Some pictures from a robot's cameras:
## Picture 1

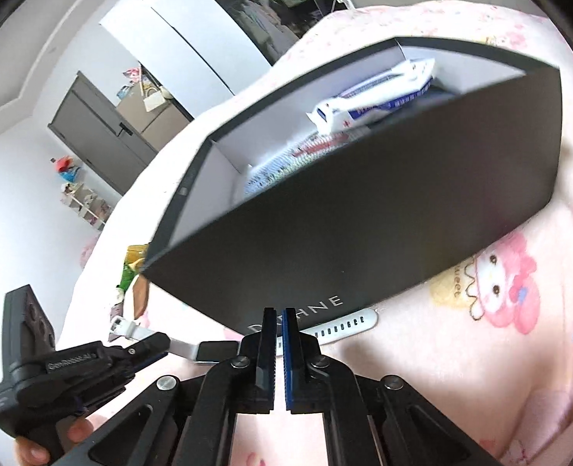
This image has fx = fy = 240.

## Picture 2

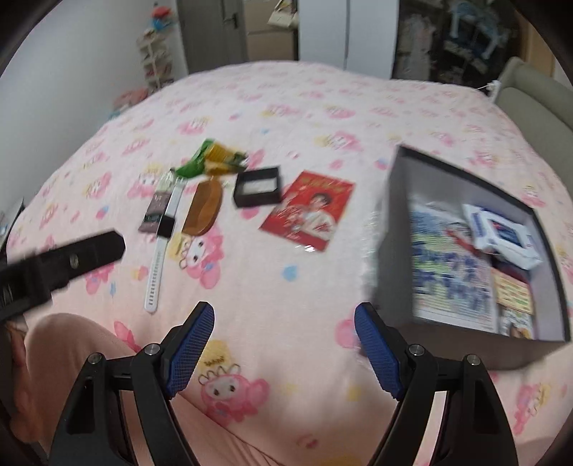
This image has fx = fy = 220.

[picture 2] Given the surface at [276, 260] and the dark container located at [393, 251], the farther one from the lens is the surface at [276, 260].
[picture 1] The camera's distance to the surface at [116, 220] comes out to 81.0 cm.
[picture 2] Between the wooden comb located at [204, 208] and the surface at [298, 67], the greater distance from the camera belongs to the surface at [298, 67].
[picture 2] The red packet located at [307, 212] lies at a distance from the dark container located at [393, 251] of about 13.7 cm.
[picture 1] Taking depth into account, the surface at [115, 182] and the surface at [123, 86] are 129.2 cm apart.
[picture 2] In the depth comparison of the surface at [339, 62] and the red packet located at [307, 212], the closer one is the red packet located at [307, 212].
